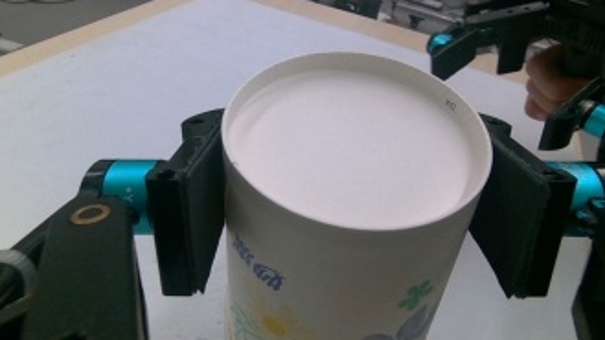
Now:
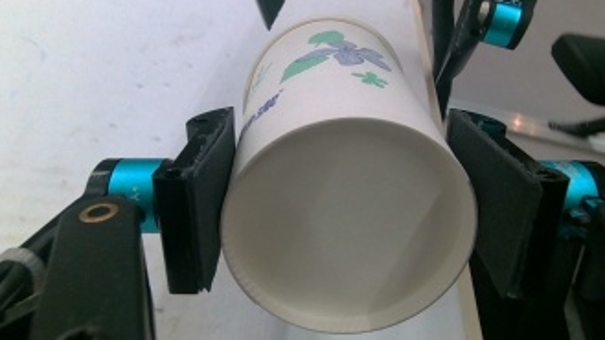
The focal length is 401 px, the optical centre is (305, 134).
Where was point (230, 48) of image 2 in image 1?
hidden
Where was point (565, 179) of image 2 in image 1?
on the gripper
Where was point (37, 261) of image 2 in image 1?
on the gripper
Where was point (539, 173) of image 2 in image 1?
on the gripper
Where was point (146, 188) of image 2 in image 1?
on the gripper
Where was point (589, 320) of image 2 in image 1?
on the gripper
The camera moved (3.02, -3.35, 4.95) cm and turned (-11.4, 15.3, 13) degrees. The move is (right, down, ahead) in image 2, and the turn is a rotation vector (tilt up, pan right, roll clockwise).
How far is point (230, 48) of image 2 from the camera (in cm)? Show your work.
Same point in image 1: hidden, so can't triangulate
Estimated depth ≈ 34.3 cm
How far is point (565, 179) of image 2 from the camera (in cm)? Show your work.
Same point in image 1: it moves with the camera, so can't triangulate
Estimated depth ≈ 7.0 cm
